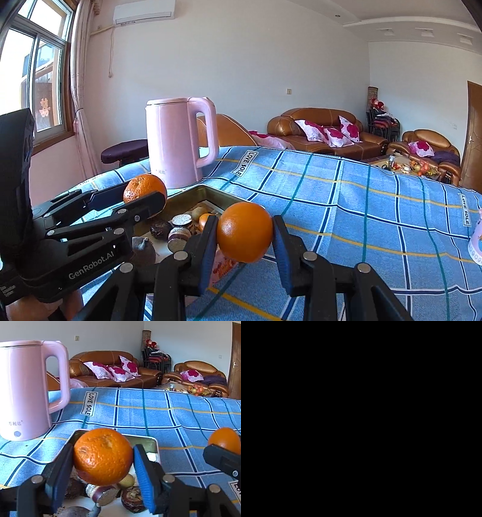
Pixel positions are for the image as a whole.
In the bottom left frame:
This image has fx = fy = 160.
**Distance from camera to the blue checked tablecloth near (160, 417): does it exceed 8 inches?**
Yes

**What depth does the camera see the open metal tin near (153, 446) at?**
28.4 centimeters

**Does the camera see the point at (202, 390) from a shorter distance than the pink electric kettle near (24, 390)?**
No

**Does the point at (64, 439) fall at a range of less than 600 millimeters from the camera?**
Yes

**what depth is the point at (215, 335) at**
319.7 centimeters

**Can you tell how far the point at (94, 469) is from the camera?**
10.3 centimeters

